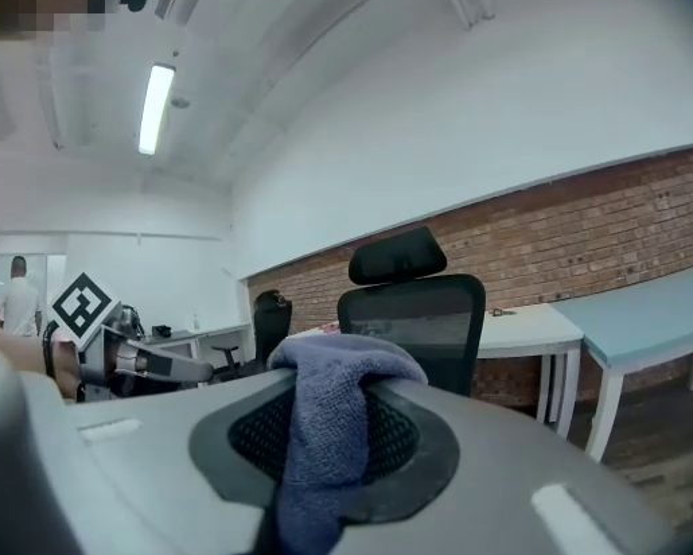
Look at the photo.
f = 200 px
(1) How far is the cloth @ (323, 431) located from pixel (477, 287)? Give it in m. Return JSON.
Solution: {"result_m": 0.566}
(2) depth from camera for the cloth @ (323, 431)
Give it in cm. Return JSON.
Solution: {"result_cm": 6.7}
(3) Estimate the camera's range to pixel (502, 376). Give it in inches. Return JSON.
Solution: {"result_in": 40.7}
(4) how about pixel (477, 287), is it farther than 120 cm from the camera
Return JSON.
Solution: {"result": false}
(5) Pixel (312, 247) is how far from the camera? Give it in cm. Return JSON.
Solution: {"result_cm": 182.5}
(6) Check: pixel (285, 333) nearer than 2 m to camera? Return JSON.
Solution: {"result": true}
